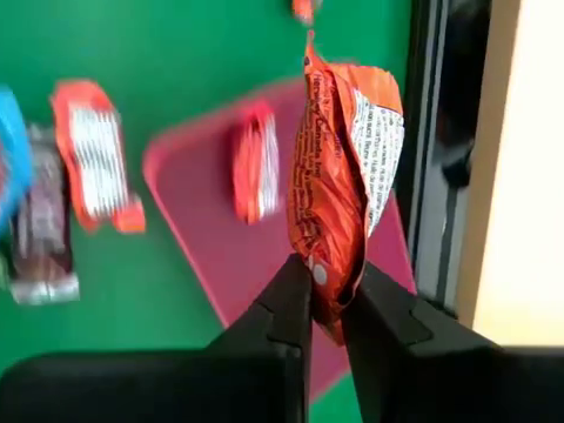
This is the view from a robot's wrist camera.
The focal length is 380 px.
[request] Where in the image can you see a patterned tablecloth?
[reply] no patterned tablecloth in this image
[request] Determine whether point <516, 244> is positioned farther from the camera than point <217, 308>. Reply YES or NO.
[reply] YES
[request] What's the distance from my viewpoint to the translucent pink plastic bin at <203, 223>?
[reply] 24.6 centimetres
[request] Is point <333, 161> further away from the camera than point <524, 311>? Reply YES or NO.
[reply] NO
